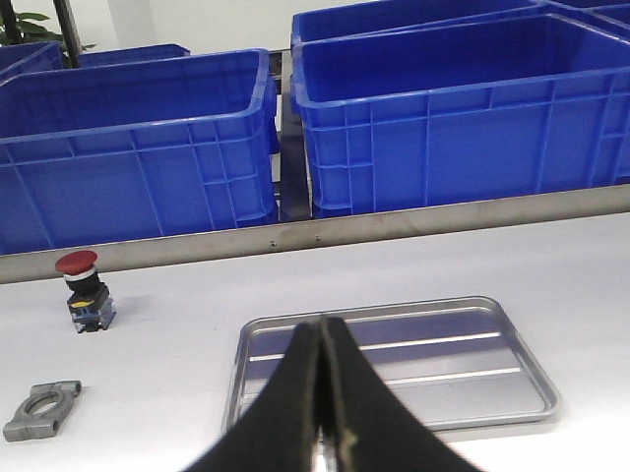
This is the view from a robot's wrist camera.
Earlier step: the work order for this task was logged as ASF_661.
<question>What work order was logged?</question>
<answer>ASF_661</answer>
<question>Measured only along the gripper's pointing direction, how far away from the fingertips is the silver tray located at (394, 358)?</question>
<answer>24.1 centimeters</answer>
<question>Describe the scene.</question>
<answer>A shallow metal tray sits on a white surface, with a small red-topped item and a flat grey piece with a round opening to its left. Large blue bins stand in a row behind them. A blurry dark shape, probably part of the gripper, rises from the bottom edge.</answer>
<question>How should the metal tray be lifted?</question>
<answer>Grip it by the rim and keep it level.</answer>
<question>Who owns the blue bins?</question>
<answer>Can't tell from the photo.</answer>
